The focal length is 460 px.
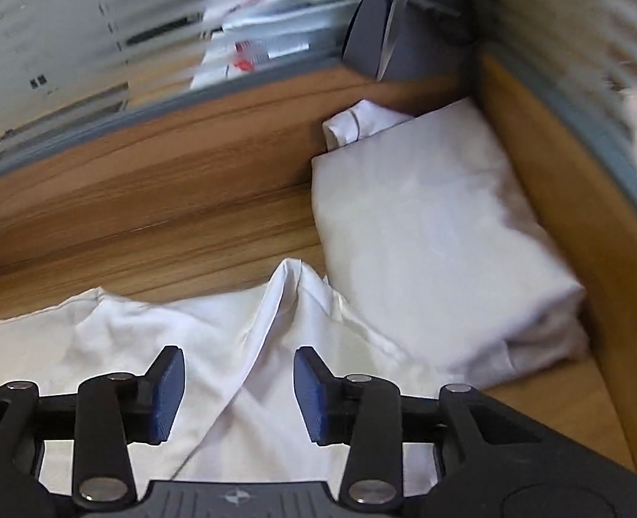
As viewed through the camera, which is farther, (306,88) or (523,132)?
(306,88)

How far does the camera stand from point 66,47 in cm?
33.4

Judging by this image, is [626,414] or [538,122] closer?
[626,414]

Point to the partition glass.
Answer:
(37, 38)

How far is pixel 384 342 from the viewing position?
29.3cm

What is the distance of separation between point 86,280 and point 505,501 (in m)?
0.488

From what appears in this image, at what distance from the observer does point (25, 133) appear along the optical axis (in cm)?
38.6

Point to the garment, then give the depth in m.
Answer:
(142, 345), 0.372 m

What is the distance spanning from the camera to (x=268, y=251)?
428mm

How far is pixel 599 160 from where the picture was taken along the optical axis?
24.8 cm

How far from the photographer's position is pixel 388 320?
306mm

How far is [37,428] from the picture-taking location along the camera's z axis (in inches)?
2.82

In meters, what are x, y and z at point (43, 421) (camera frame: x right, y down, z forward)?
(-0.052, 0.032, 0.074)

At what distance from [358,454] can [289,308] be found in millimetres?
281

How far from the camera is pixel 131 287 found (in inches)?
17.01

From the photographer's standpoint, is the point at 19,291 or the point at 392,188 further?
the point at 19,291

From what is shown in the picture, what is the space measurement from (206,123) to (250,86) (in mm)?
55

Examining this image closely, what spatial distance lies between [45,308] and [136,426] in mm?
441

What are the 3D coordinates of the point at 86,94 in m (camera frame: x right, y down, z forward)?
(-0.213, -0.156, 0.373)
